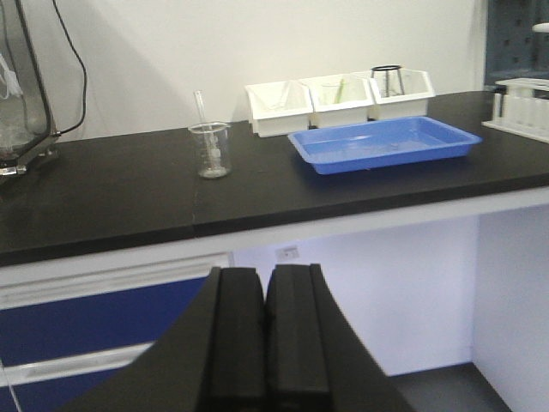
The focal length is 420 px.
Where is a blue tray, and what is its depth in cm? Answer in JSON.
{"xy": [401, 141], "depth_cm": 94.4}
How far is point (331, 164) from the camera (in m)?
0.761
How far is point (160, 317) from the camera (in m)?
0.708
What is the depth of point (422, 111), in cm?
112.4
